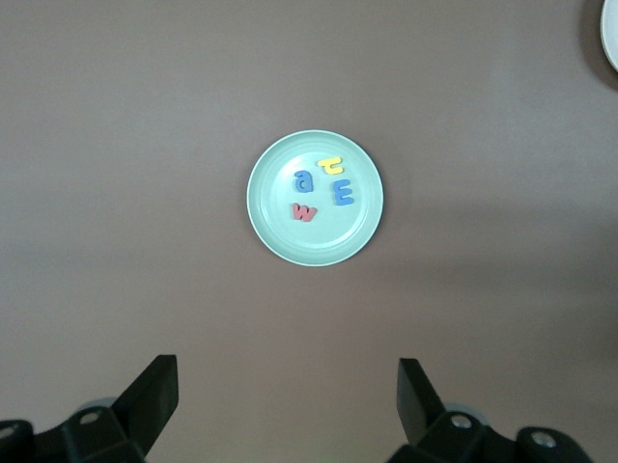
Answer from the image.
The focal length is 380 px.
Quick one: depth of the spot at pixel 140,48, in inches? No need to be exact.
22 in
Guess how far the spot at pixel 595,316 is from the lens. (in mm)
579 mm
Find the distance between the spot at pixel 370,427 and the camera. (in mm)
637 mm
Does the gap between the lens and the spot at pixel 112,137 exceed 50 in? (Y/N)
N
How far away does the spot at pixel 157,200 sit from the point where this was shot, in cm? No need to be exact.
59 cm
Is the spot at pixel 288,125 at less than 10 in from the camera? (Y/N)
N
